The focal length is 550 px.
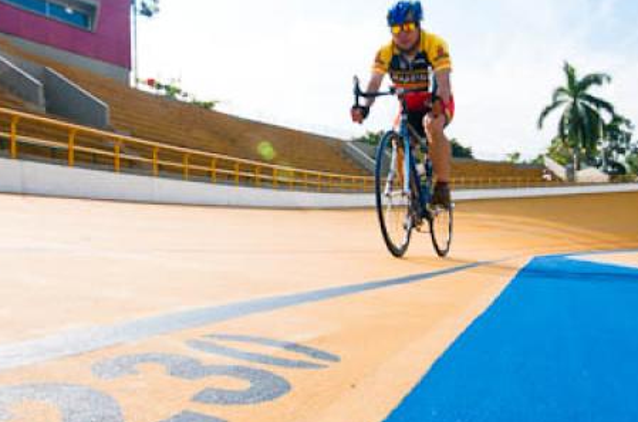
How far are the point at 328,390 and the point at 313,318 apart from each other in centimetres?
94

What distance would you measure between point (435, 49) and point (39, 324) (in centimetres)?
434

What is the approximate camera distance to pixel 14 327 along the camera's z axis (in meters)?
1.89

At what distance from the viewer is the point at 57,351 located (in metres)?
1.61

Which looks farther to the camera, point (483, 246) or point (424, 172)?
point (483, 246)

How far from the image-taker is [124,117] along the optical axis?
24898 millimetres

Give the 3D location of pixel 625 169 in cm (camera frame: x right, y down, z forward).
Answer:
(4240, -564, 7490)

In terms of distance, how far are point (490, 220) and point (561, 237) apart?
3.42 m

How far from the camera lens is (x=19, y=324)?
1.93m

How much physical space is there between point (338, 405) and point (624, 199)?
123ft

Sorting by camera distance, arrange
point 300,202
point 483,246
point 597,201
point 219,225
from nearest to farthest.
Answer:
1. point 219,225
2. point 483,246
3. point 300,202
4. point 597,201

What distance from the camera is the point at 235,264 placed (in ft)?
14.1

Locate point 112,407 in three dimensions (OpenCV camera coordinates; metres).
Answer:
(-0.45, 0.43, 1.22)

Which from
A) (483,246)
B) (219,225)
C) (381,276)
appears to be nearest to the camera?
(381,276)

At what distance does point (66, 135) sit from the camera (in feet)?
58.7

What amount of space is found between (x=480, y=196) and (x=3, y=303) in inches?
1406

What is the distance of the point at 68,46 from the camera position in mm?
32890

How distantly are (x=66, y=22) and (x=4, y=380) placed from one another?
3627cm

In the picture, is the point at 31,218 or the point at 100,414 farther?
the point at 31,218

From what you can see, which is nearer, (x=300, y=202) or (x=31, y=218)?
(x=31, y=218)

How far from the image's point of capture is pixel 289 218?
583 inches

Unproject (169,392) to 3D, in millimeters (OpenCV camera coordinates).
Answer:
(-358, 440, 1338)

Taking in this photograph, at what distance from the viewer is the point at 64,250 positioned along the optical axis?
4.05 metres
